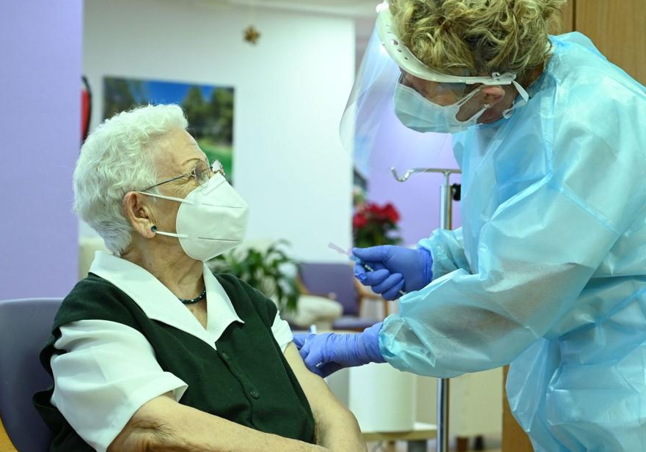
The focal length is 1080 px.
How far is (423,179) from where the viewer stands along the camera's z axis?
1207 centimetres

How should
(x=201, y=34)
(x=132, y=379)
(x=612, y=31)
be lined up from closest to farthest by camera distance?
(x=132, y=379) → (x=612, y=31) → (x=201, y=34)

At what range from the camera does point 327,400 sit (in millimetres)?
1970

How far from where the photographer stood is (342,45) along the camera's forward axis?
9167 mm

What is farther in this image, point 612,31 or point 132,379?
point 612,31

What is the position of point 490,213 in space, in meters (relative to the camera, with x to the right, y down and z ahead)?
(0.29, -0.02, 1.88)

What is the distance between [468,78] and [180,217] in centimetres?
55

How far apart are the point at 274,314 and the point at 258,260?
4665mm

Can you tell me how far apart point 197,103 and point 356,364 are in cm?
679

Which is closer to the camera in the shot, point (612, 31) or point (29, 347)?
point (29, 347)

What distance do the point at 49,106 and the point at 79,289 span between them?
116 inches

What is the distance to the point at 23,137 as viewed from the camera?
453 cm

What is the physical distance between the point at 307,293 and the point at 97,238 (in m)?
2.67

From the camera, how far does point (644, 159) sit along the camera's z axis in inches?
66.9

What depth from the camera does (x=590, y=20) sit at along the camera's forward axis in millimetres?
2783

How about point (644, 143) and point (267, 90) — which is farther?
point (267, 90)

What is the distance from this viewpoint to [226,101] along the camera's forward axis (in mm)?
8728

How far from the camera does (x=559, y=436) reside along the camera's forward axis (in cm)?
188

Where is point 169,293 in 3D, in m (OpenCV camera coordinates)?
(-0.26, 0.12, 1.86)

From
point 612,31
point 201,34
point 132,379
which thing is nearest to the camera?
point 132,379

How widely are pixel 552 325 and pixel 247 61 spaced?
23.8 ft

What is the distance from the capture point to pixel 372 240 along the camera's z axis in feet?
28.9

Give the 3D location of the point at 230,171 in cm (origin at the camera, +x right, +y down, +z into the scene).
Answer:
(-73, -44, 864)
